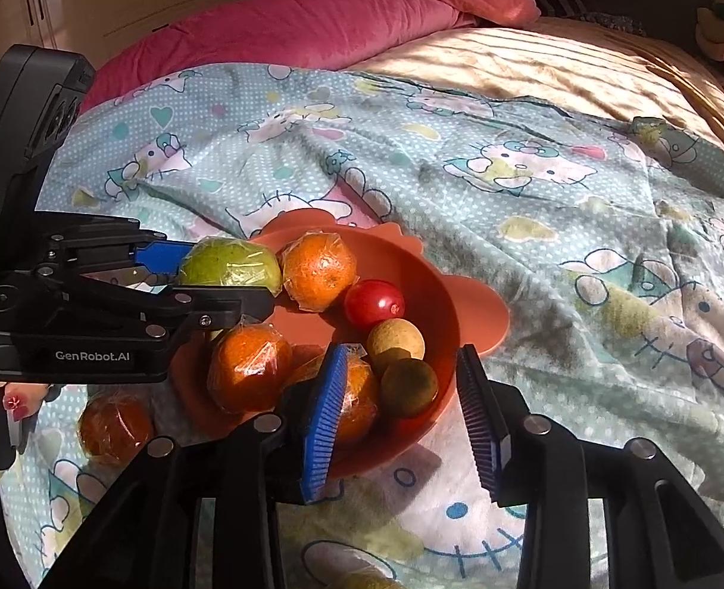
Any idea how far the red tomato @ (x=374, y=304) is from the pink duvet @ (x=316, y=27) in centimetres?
Approximately 51.7 cm

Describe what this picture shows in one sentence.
Black gripper jaws reach around an orange-red bowl of round fruits, some wrapped in clear plastic, on a bed with a pale blue cartoon-print sheet.

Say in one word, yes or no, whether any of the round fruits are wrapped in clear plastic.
Yes

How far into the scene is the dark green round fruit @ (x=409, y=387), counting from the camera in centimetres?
Approximately 13.6 cm

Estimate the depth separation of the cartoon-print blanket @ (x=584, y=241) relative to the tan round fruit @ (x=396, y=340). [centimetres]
Approximately 4.4 cm

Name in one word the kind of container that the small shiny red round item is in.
Bowl

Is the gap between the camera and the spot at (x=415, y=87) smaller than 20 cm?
No

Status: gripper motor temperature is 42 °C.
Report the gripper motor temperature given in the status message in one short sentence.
The gripper motor temperature is 42 °C.

